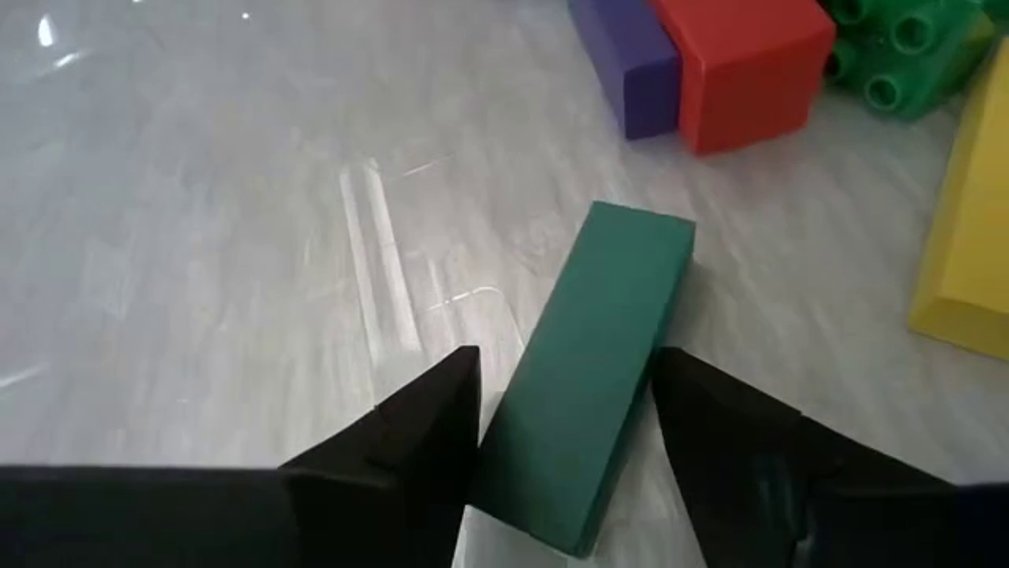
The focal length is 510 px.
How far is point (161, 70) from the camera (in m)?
0.220
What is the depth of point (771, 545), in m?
0.065
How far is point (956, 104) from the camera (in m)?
0.128
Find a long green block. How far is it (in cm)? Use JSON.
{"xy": [555, 440], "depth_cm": 9.4}
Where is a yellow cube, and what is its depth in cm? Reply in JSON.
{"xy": [962, 298], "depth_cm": 9.2}
